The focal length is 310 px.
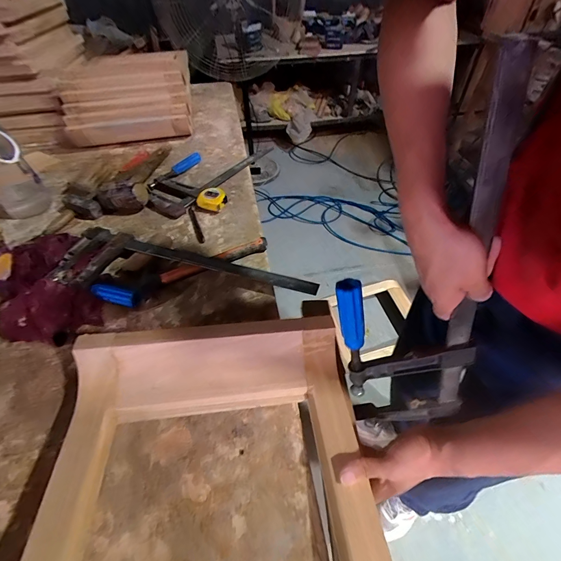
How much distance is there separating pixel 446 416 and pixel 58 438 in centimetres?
57.6

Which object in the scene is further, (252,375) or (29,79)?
(29,79)

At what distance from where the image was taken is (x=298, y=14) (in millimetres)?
2118

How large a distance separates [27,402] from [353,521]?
0.489m

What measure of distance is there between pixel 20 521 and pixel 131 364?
211mm

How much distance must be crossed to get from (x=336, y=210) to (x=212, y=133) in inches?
43.91

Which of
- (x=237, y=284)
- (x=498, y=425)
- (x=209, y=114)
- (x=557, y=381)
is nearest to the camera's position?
(x=498, y=425)

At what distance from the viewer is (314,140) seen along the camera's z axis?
2.664 meters

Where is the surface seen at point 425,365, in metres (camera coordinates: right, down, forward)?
(0.201, 0.118, 0.426)

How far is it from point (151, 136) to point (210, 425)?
37.81 inches

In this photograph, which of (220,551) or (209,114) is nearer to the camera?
(220,551)

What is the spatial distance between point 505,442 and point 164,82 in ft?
3.908

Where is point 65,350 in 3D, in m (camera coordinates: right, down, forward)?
(-0.366, 0.119, 0.525)

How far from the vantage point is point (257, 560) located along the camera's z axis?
351 mm

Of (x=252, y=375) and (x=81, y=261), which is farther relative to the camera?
(x=81, y=261)

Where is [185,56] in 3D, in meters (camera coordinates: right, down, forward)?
(-0.406, -0.957, 1.319)

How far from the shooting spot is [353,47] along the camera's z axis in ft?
7.235

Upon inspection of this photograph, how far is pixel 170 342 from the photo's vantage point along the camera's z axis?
1.434ft

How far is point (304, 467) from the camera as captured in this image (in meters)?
0.409

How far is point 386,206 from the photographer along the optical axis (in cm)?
204.6

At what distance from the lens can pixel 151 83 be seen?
3.205 feet

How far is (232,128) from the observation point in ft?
3.759

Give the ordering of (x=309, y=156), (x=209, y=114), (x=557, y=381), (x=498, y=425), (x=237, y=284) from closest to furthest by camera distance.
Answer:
1. (x=498, y=425)
2. (x=557, y=381)
3. (x=237, y=284)
4. (x=209, y=114)
5. (x=309, y=156)
